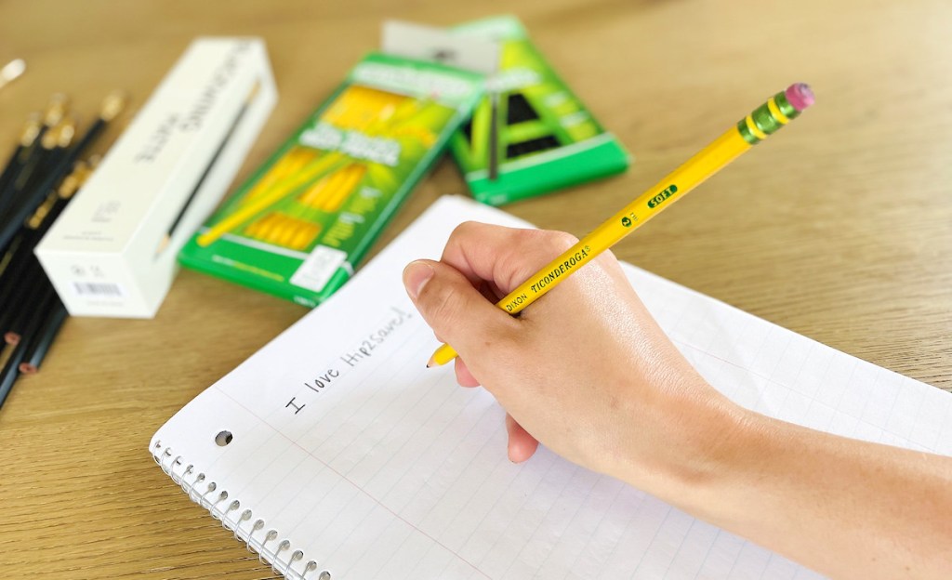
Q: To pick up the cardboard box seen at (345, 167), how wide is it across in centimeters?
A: 7.3
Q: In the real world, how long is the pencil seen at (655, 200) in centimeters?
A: 17.1
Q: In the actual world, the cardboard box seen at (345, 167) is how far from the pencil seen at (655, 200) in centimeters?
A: 24.8
